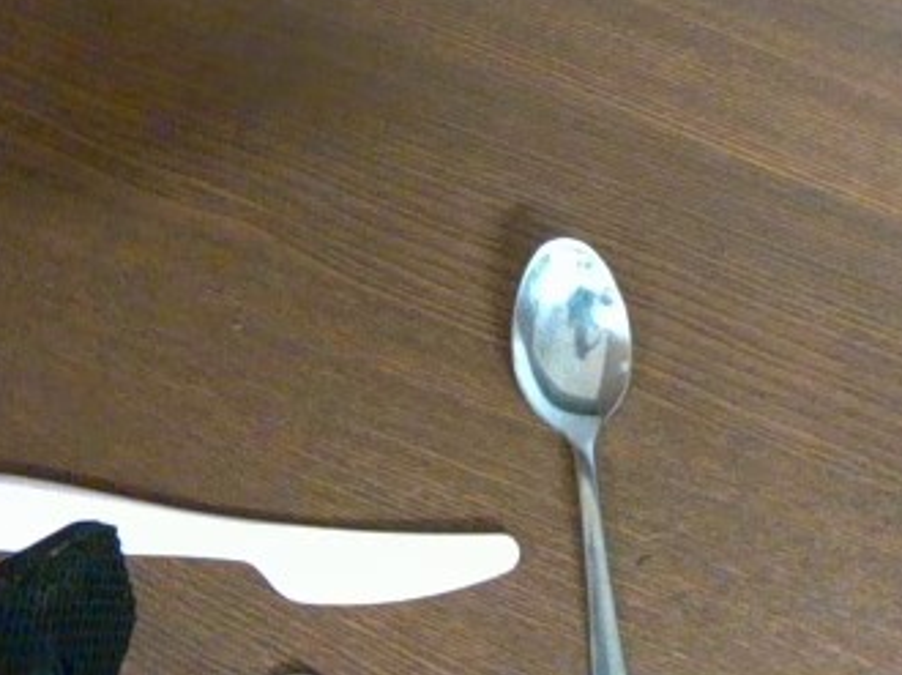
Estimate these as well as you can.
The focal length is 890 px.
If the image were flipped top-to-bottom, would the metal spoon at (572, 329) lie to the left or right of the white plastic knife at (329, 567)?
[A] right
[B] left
A
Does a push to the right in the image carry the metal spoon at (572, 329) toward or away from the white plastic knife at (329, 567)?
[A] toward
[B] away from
B
